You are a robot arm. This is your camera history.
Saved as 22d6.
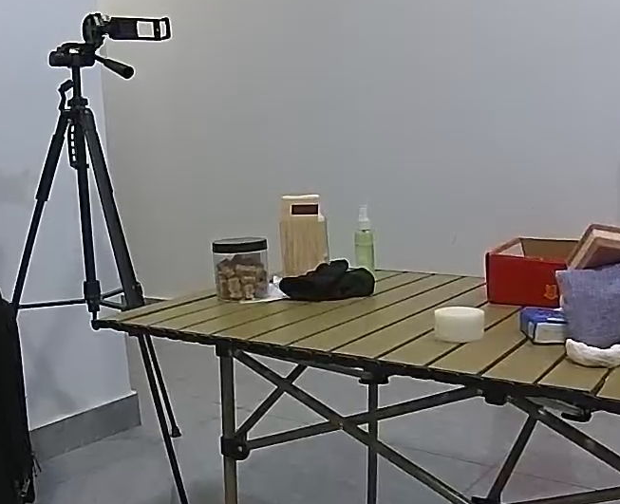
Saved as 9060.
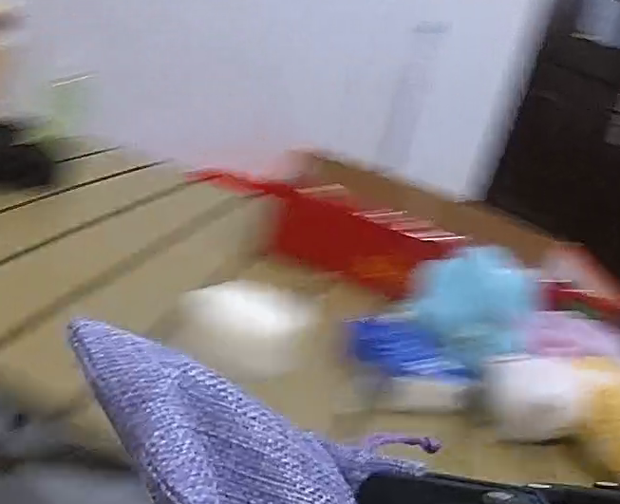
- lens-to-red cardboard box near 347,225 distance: 0.6 m
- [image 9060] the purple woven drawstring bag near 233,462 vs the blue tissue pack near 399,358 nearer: the purple woven drawstring bag
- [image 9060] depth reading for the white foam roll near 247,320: 0.4 m
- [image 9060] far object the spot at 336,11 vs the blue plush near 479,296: the spot at 336,11
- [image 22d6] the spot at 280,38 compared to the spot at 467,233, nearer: the spot at 467,233
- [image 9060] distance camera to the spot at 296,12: 1.8 m
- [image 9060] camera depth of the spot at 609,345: 0.5 m
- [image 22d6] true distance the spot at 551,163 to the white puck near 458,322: 1.5 m
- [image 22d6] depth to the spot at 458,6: 2.3 m
